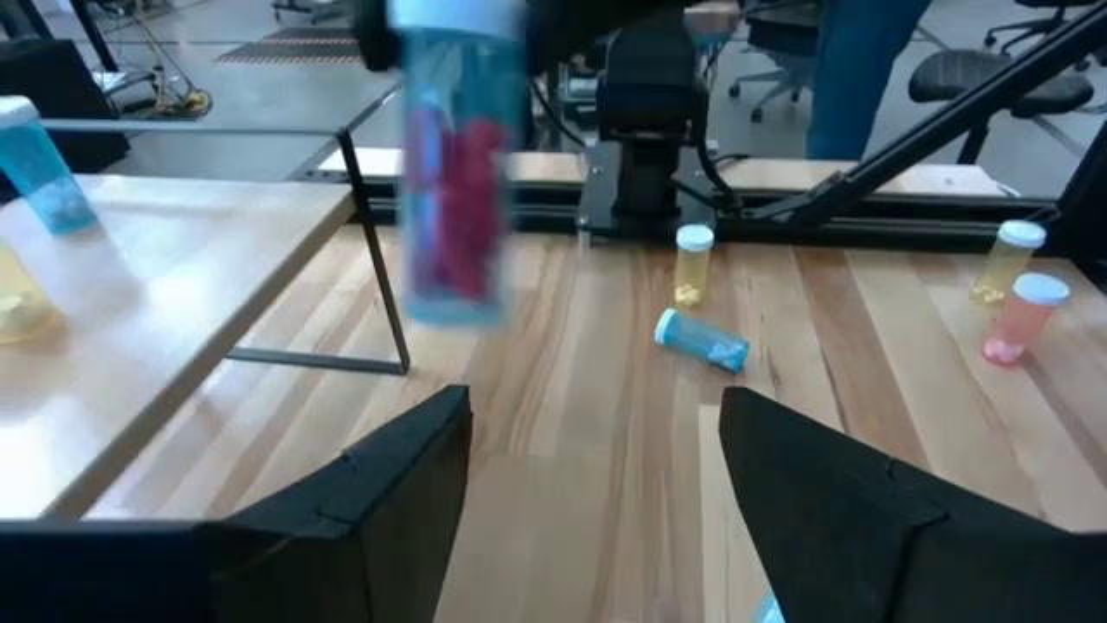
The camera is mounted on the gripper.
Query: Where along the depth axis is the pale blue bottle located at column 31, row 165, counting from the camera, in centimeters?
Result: Roughly 27 cm.
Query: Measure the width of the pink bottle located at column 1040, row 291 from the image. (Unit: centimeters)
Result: Roughly 3 cm.
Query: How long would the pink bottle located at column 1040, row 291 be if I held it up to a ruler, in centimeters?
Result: Roughly 7 cm.
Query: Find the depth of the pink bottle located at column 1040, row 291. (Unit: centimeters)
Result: Roughly 35 cm.
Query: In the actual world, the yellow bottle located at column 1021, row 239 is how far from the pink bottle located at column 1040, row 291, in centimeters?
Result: Roughly 7 cm.
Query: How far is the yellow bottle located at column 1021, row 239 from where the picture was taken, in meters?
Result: Roughly 0.40 m.
